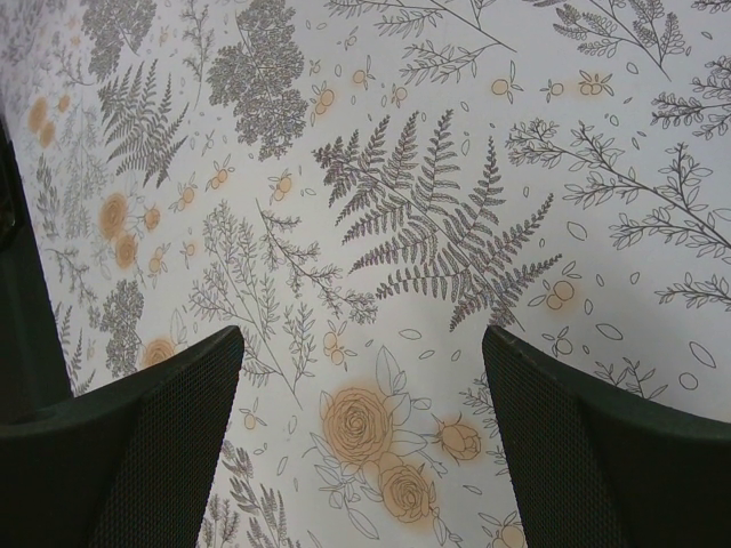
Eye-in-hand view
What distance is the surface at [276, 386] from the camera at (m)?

0.269

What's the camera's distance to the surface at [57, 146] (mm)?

453

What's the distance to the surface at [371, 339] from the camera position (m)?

0.240

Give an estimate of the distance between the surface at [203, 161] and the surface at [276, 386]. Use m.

0.177

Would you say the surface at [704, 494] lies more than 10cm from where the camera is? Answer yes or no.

no

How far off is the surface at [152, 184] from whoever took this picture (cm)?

36.0

